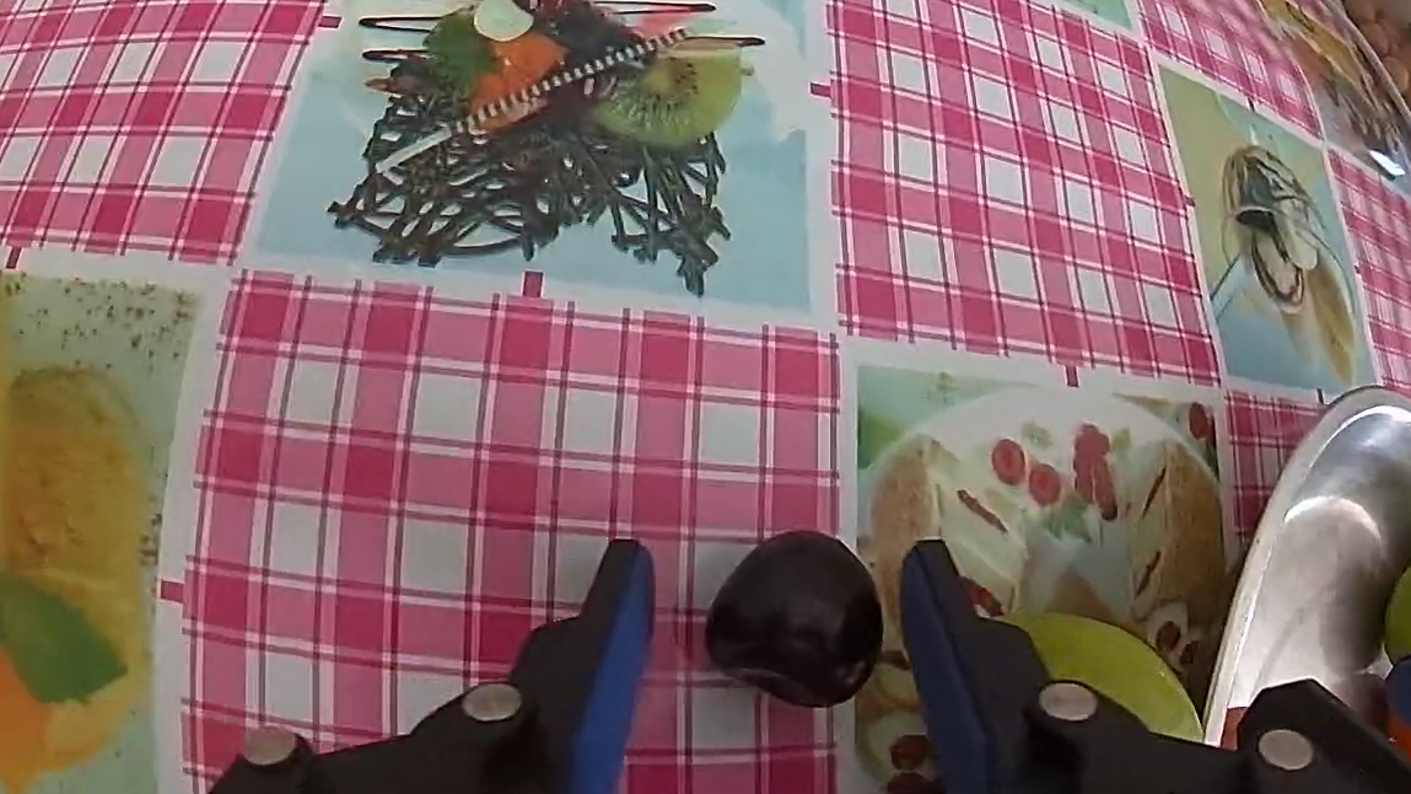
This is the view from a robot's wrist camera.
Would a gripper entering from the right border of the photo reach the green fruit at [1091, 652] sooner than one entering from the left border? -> yes
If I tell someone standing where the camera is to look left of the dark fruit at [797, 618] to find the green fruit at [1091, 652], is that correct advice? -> no
